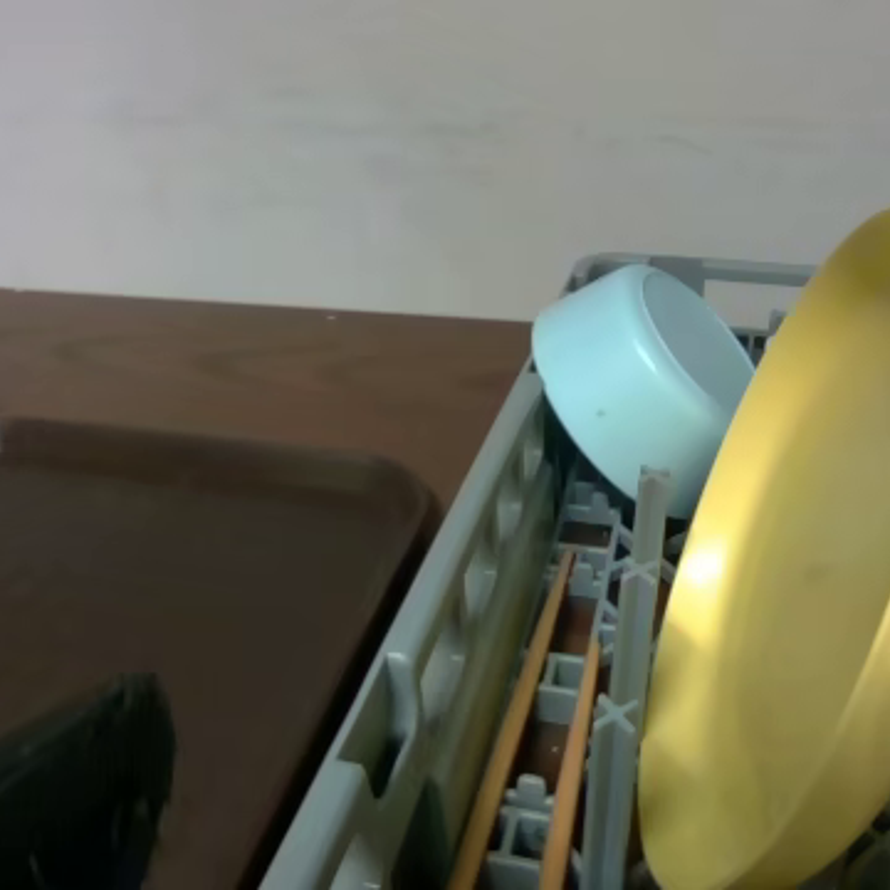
The round yellow plate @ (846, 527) lies roughly seventeen centimetres from the fingertips.
The distance from the fingertips to the dark brown tray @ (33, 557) is thirty-seven centimetres.
